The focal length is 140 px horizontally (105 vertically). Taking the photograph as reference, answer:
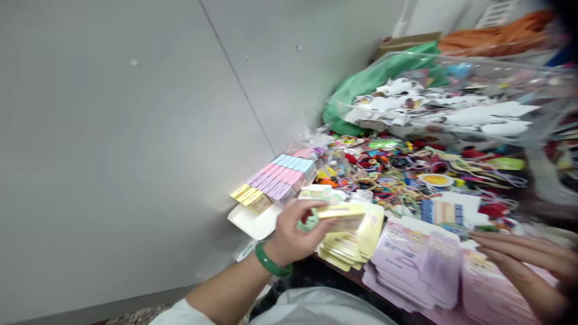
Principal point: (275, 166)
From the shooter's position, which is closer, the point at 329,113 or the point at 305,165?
the point at 305,165

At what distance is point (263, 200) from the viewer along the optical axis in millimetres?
425

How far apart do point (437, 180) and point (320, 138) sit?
14.50 inches

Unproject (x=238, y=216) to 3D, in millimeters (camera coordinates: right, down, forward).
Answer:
(-112, 199, 423)

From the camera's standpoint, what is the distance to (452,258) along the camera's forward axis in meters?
0.24

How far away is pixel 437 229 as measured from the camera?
27.6cm

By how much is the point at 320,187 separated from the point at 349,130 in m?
0.37

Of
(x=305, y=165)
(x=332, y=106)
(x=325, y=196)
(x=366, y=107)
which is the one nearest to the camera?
(x=325, y=196)

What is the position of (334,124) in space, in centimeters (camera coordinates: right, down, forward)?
(25.7, -24.5, 61.9)

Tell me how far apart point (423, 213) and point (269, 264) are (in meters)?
0.36

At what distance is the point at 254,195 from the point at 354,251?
275mm

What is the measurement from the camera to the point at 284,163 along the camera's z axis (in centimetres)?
48.0

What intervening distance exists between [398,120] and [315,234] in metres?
0.49

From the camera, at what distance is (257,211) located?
41.2cm

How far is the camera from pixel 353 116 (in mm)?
514

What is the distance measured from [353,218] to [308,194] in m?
0.21

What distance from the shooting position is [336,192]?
39.2cm

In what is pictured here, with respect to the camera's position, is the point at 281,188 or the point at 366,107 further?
the point at 366,107

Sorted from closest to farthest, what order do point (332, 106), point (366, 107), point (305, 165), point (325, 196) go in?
point (325, 196) → point (305, 165) → point (366, 107) → point (332, 106)

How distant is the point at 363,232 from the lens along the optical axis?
0.29 meters

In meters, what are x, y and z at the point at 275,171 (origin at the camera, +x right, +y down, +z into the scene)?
(-0.003, 0.023, 0.461)

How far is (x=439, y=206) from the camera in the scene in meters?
0.31
